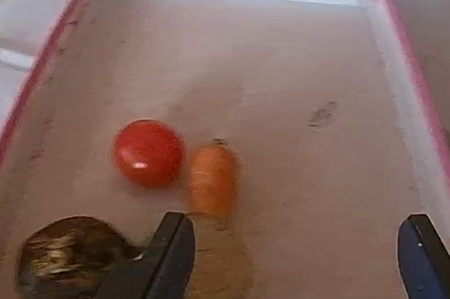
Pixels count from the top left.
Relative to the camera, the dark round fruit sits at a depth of 13.2 centimetres.
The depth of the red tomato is 17.8 centimetres.
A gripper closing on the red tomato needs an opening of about 3.1 centimetres.
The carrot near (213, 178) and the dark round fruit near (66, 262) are 6.7 centimetres apart.
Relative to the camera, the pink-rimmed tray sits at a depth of 20.9 centimetres.
